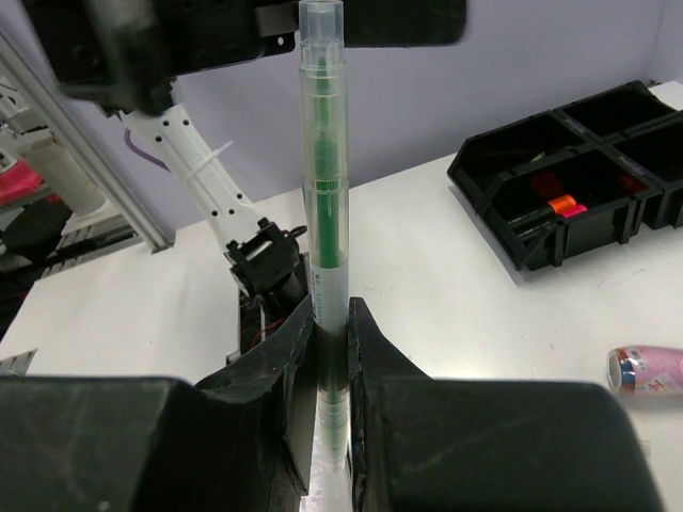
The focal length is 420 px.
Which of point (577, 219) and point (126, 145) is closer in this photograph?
point (577, 219)

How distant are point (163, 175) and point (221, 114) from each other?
0.532ft

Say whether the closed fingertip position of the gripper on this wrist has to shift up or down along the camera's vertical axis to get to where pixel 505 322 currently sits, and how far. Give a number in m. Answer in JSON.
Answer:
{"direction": "down", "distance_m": 0.064}

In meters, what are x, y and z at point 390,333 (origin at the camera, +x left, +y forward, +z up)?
(-0.050, 0.537, -0.103)

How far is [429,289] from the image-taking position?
0.569 metres

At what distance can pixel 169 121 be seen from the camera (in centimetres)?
46.1

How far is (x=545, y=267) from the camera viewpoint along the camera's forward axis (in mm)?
540

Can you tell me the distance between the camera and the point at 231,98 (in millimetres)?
691

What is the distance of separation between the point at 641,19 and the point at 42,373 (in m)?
1.178

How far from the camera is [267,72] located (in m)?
0.674

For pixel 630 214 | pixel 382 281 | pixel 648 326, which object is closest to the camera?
pixel 648 326

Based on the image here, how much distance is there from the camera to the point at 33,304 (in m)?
0.808

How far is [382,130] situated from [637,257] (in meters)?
0.460

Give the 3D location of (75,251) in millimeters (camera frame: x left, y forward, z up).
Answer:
(623, 937, 4)

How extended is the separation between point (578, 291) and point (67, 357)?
2.507 ft

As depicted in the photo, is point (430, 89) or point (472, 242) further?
point (430, 89)

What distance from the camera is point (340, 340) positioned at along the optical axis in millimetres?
120

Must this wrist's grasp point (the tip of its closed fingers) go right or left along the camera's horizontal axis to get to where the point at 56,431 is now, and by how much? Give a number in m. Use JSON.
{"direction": "left", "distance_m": 0.017}

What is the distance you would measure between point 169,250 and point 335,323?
77.5 centimetres

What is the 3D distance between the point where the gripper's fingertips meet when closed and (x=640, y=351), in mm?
375

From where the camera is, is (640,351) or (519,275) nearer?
(640,351)

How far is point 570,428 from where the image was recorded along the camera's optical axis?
32mm

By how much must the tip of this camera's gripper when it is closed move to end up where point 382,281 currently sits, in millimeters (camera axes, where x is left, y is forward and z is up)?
(-51, 454, -21)

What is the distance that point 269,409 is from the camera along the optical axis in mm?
64

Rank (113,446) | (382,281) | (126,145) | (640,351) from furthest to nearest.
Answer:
(126,145)
(382,281)
(640,351)
(113,446)

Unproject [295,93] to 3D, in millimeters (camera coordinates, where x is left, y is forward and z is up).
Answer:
(94, 705, 270)

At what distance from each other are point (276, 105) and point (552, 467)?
0.746 metres
